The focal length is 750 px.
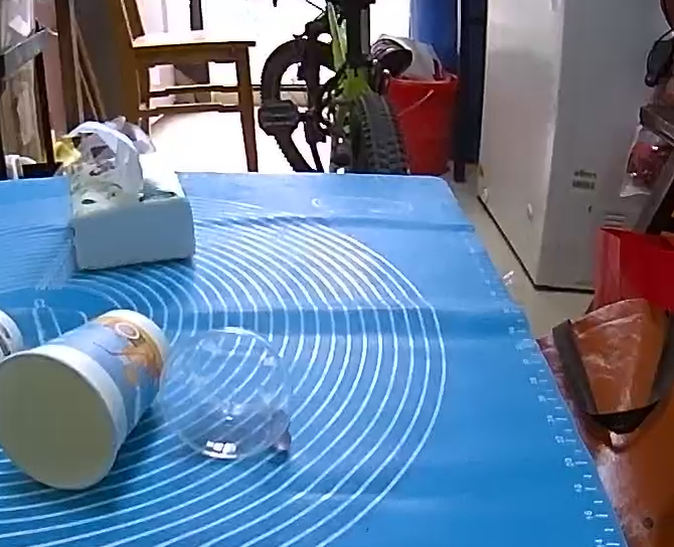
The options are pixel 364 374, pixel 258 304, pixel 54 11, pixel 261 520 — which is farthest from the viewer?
pixel 54 11

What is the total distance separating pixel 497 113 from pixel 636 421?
55.20 inches

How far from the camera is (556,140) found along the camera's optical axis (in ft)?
5.064

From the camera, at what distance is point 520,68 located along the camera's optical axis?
1760 mm

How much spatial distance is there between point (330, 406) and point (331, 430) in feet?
0.070

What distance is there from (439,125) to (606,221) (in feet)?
2.802

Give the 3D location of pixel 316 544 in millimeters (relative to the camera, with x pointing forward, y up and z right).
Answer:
(314, -117, -7)

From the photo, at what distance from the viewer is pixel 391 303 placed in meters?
0.535

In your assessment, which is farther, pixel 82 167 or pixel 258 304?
pixel 82 167

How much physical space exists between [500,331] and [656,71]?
1.124 metres

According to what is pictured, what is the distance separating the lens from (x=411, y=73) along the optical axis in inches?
92.44

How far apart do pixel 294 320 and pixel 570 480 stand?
21.6 cm

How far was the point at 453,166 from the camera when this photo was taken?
237.9 cm

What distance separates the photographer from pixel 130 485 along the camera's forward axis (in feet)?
1.122

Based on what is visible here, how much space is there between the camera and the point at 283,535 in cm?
31.9

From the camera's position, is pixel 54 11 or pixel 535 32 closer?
pixel 535 32

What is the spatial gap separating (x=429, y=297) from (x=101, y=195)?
0.853ft

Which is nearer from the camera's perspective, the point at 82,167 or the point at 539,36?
the point at 82,167

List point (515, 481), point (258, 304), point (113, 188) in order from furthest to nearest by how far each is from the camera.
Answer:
point (113, 188) > point (258, 304) > point (515, 481)

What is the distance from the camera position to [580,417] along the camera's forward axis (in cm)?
74.0

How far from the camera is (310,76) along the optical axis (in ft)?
5.802

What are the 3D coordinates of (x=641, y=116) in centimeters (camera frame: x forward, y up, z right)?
(136.7, 32.1, 59.9)

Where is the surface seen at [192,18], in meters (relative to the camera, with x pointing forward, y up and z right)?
(3.196, 1.155, -0.592)
